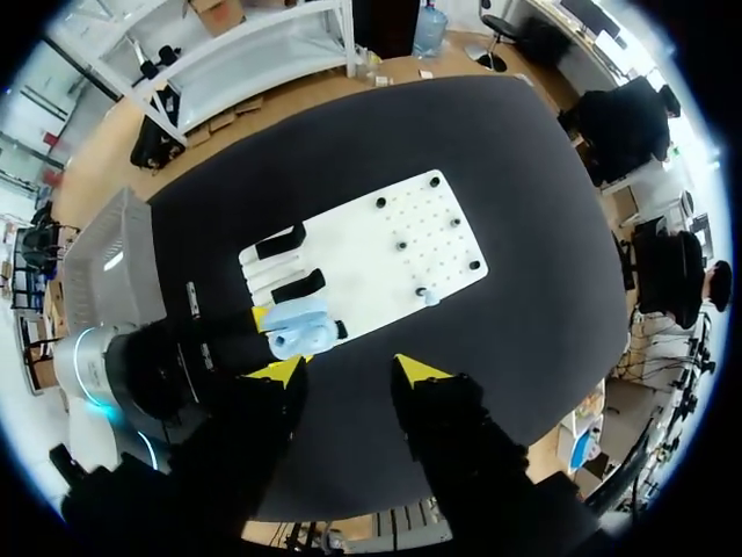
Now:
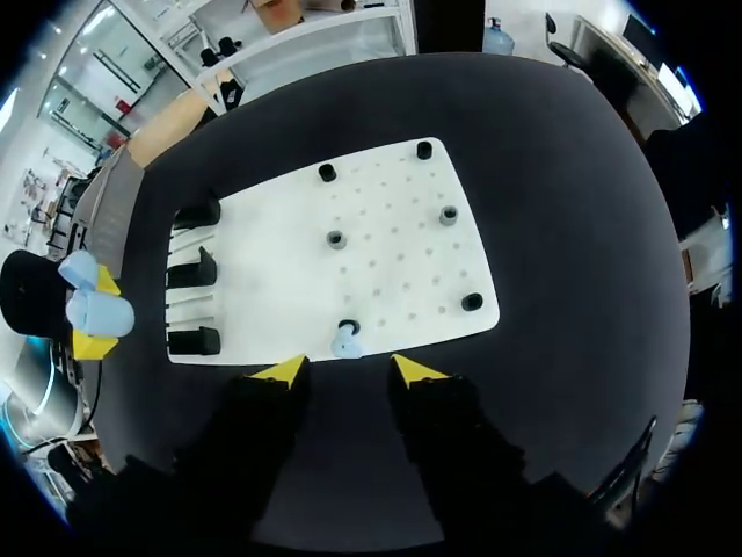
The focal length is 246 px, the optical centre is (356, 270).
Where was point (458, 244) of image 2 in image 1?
[461, 236]
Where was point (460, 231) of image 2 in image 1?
[461, 229]
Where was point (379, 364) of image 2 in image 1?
[438, 307]
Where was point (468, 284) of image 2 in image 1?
[470, 256]
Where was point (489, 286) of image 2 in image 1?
[480, 255]
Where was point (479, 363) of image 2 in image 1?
[483, 294]
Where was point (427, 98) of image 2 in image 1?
[422, 133]
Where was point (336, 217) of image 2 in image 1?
[393, 231]
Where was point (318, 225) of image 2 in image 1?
[383, 238]
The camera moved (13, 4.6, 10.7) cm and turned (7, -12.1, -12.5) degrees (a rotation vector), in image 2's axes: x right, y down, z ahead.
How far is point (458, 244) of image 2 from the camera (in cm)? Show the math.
Same point in image 1: (461, 236)
Lens distortion: too large to triangulate
Estimated depth ~ 15.9 cm
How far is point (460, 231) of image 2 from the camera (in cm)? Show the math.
Same point in image 1: (461, 229)
Lens distortion: too large to triangulate
Estimated depth ~ 16.1 cm
